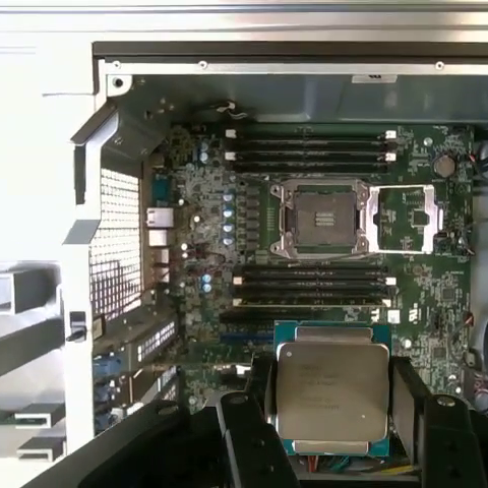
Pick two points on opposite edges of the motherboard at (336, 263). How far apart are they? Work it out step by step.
True size ≈ 28.8 cm
Edge pixels: (171, 267), (469, 261)
Apparent size = √((469 − 171)² + (267 − 261)²) = 298 px
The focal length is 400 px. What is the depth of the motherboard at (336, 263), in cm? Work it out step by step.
Depth = focal length × true size ÷ apparent size = 400 × 28.8 ÷ 298 = 38.7 cm
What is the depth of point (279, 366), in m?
0.155
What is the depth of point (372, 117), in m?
0.369
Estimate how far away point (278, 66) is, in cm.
23.2
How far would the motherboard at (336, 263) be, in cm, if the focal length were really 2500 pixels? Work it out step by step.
Depth = focal length × true size ÷ apparent size = 2500 × 28.8 ÷ 298 = 241.6 cm
